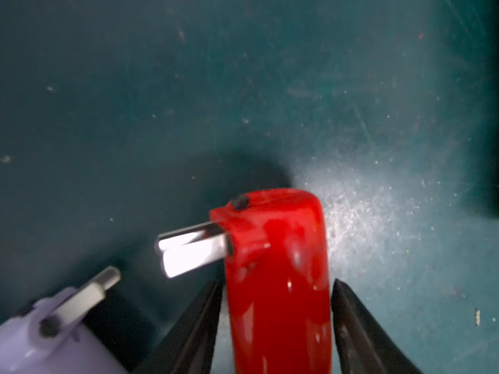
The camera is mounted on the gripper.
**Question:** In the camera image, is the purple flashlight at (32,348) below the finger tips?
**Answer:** yes

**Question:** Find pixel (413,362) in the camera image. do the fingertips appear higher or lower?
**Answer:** higher

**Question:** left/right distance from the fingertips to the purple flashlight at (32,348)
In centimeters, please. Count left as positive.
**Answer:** +8.2

